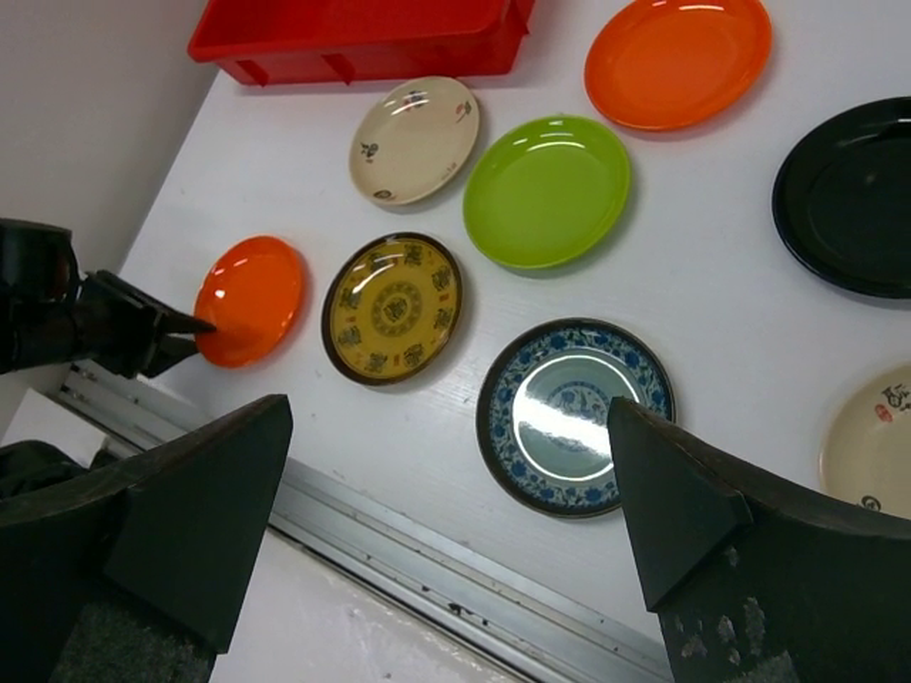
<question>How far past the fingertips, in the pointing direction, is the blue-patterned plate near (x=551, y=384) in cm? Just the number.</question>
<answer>17.6</answer>
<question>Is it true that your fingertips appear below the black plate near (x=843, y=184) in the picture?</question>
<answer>yes</answer>
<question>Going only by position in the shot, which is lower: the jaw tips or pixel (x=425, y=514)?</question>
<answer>pixel (x=425, y=514)</answer>
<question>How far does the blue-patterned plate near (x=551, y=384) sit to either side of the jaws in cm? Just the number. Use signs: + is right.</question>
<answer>+7.1</answer>
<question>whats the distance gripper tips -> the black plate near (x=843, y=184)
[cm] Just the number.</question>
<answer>38.5</answer>
